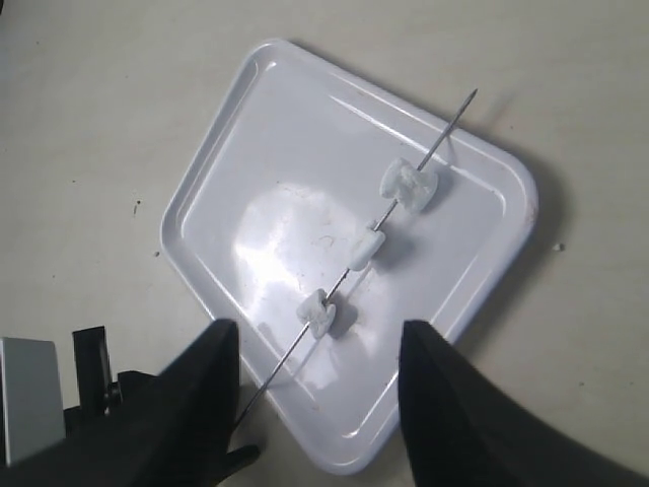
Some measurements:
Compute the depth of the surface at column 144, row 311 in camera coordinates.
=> 42.7 centimeters
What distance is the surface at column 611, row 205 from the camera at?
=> 22.1 centimeters
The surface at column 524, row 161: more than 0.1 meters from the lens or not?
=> yes
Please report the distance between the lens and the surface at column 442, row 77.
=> 28.8 centimeters
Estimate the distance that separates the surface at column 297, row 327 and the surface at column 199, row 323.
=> 10.1 centimeters
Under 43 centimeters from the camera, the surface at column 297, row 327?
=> yes
